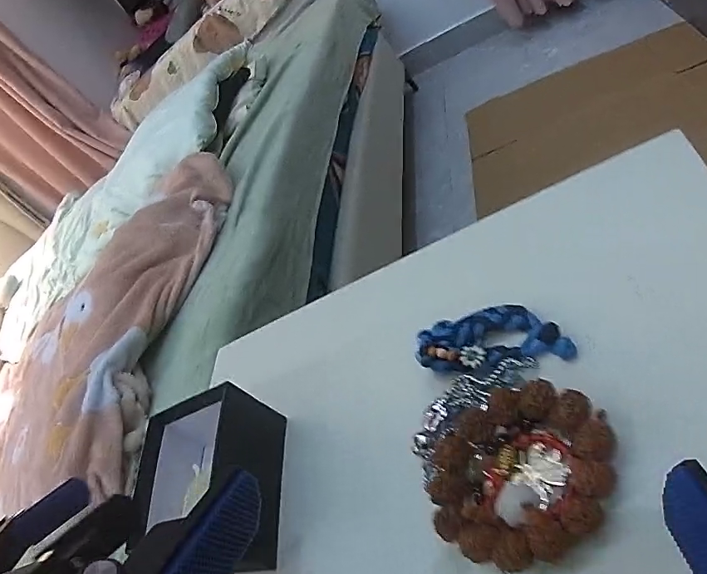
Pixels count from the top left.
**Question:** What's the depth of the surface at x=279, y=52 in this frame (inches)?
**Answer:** 48.6

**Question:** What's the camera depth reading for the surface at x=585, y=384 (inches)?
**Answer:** 9.2

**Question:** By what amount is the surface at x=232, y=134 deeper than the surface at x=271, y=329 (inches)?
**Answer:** 20.3

